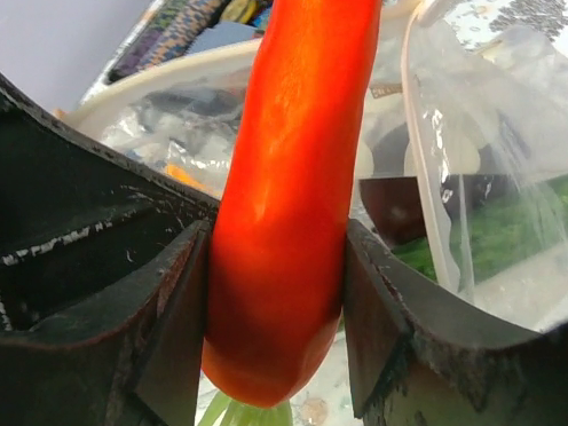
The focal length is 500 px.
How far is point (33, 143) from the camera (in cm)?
13.8
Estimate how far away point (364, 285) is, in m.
0.106
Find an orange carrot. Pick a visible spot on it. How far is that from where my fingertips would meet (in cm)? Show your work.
Where the fingertips would meet: pixel (274, 232), depth ≈ 14.9 cm
Orange carrot: pixel (302, 120), depth ≈ 11.1 cm
Ahead = object depth - fingertip depth = 11.1 - 14.9 = -3.8 cm
Right of the fingertips ≈ 0.7 cm
Down from the fingertips ≈ -3.0 cm
Distance = sqrt(ahead^2 + right^2 + down^2) = sqrt((-3.8)^2 + 0.7^2 + (-3.0)^2) = 4.9 cm
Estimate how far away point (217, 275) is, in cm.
12.5
